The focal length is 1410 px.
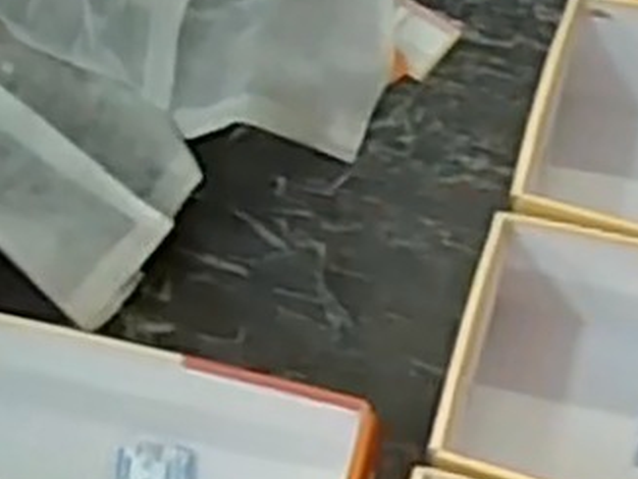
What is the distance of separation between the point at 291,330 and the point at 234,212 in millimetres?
73

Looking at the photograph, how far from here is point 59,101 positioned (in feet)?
2.31

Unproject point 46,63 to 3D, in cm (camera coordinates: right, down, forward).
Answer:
(-13.7, -8.8, 71.3)

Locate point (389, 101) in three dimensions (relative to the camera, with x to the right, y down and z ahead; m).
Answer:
(0.038, -0.075, 0.769)

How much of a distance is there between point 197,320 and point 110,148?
9.7 centimetres

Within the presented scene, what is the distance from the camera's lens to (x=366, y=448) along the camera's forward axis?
593mm

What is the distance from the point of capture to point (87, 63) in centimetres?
71.3

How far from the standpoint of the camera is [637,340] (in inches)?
27.17

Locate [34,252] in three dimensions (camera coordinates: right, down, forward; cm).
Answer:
(-13.4, 0.6, 66.6)

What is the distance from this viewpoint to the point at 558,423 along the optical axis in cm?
67.7

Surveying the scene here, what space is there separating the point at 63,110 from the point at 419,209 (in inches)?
7.40

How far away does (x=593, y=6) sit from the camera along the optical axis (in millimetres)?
676

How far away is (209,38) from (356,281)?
14.7cm

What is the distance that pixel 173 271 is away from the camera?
2.397 ft

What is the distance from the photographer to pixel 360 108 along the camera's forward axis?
75.8 centimetres

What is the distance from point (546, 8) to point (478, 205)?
133 millimetres

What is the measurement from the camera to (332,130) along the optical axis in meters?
0.75
